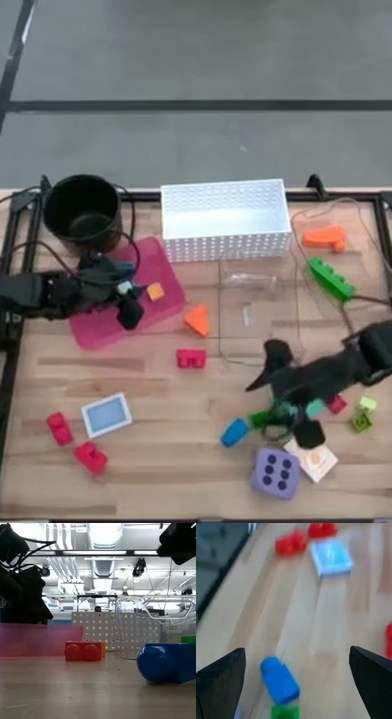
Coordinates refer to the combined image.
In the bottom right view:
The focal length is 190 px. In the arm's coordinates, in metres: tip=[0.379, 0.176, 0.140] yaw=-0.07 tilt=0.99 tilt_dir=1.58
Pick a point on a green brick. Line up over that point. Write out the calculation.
Green brick: pixel (285, 717)
Spot straight below the gripper: (307, 713)
Gap right in the picture ≈ -0.023 m
Gap up in the picture ≈ -0.010 m
Picture right, in the arm's axes = (cos(yaw), sin(yaw)) = (cos(-0.07), sin(-0.07)) = (0.998, -0.070)
Picture up, in the arm's axes = (-sin(yaw), cos(yaw)) = (0.070, 0.998)
Move = gap right × picture right + gap up × picture up = -0.023 × (0.998, -0.070) + (-0.010) × (0.070, 0.998) = (-0.024, -0.008) m
Goal = tip + move = (0.379, 0.176) + (-0.024, -0.008) = (0.355, 0.168) m
Distance to move = √((-0.024)² + (-0.008)²) = 0.025 m
Lined up already (within 0.02 m)? 0.025 ≥ 0.02, so no
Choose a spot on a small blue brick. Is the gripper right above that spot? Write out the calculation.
Small blue brick: pixel (280, 680)
Spot straight below the gripper: (307, 713)
Gap right in the picture ≈ -0.029 m
Gap up in the picture ≈ 0.030 m
Picture right, in the arm's axes = (cos(yaw), sin(yaw)) = (cos(-0.07), sin(-0.07)) = (0.998, -0.070)
Picture up, in the arm's axes = (-sin(yaw), cos(yaw)) = (0.070, 0.998)
Move = gap right × picture right + gap up × picture up = -0.029 × (0.998, -0.070) + 0.030 × (0.070, 0.998) = (-0.027, 0.032) m
Goal = tip + move = (0.379, 0.176) + (-0.027, 0.032) = (0.352, 0.208) m
Distance to move = √((-0.027)² + 0.032²) = 0.042 m
Lined up (within 0.02 m)? 0.042 ≥ 0.02, so no
